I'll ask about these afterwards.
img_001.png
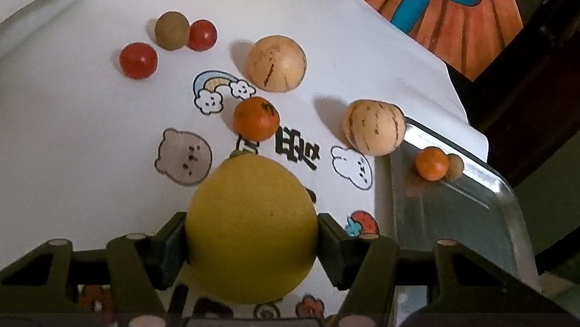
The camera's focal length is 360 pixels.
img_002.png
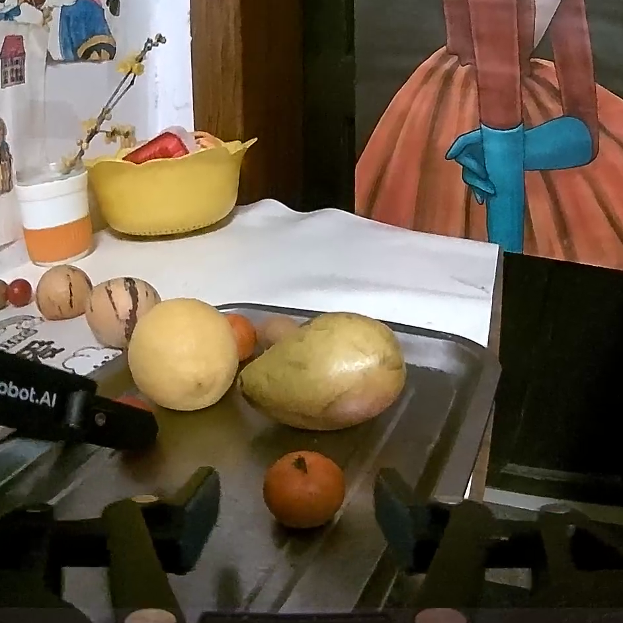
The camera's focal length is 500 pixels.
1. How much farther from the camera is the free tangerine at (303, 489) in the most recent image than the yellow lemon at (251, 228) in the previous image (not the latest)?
4.9 cm
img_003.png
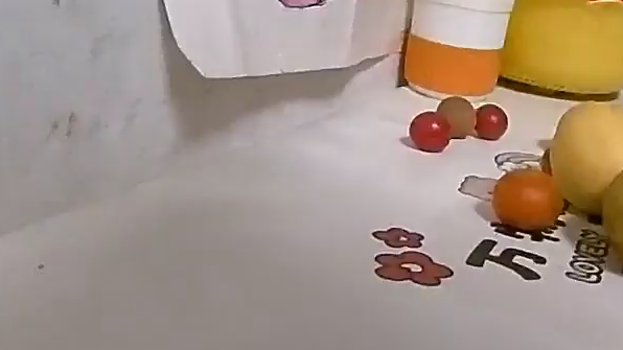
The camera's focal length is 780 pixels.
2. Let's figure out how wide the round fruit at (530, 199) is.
~3.4 cm
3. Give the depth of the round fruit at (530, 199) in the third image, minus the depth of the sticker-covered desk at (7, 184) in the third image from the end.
22.0 cm
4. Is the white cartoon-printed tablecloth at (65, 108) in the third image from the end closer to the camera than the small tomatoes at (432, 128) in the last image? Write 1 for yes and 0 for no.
1
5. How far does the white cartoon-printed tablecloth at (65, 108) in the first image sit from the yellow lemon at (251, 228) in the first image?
~13.4 cm
